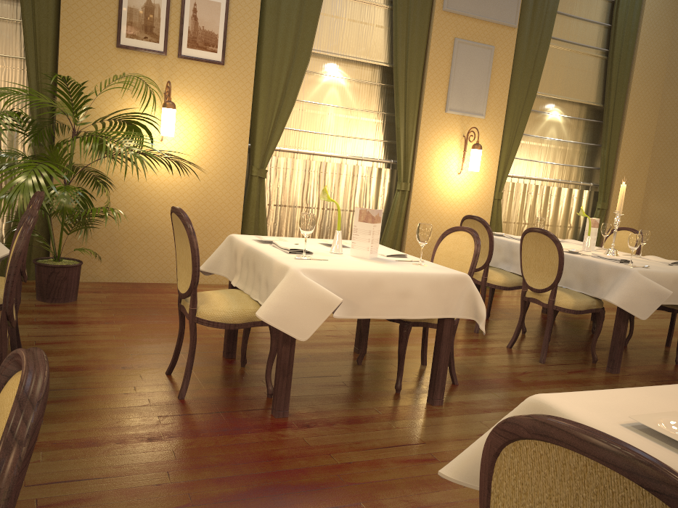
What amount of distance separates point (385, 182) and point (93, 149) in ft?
10.8

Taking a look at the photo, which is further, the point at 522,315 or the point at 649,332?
the point at 649,332

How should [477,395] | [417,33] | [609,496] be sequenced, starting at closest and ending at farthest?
[609,496] → [477,395] → [417,33]

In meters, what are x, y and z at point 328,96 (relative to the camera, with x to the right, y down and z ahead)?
(-0.11, -1.59, 6.52)

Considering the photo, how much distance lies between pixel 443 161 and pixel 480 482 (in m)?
6.13

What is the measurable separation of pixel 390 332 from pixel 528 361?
105cm

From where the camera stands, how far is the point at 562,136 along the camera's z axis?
7.90 meters

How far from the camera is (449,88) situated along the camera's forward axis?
681cm

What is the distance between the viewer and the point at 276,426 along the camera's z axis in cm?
304

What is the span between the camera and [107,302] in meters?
4.97

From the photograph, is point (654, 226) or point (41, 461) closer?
point (41, 461)

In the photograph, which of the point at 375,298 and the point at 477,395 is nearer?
the point at 375,298

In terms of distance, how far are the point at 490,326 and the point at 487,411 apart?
7.01 ft

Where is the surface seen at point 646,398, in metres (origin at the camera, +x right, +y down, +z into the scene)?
(0.78, 0.37, 1.63)

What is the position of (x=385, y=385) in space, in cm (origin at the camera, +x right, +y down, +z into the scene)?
(27, 77, 378)

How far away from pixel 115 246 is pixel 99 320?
1.34 metres

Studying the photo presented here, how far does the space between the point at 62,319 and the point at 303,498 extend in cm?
269

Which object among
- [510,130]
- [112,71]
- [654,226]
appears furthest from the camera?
[654,226]

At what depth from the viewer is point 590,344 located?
535cm

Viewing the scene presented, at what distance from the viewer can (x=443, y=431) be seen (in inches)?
126

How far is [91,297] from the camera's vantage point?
200 inches

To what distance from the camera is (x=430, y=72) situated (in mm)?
6697

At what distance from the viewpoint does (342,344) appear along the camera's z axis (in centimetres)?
455
